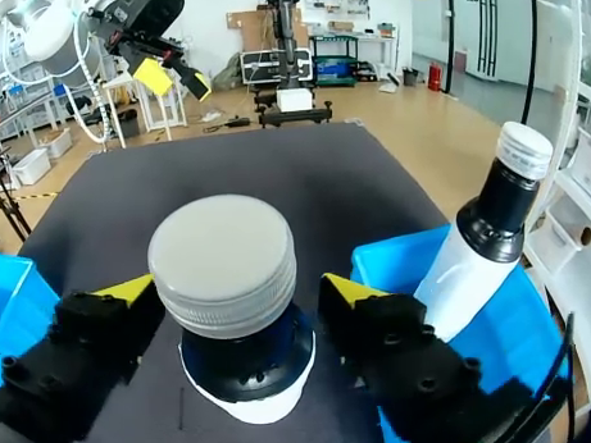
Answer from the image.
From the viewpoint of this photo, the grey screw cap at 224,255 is 6 cm away.
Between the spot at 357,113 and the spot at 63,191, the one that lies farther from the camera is the spot at 357,113.
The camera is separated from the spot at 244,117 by 263 cm.
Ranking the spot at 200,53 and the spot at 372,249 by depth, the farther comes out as the spot at 200,53.
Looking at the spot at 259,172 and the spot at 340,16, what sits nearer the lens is the spot at 259,172.
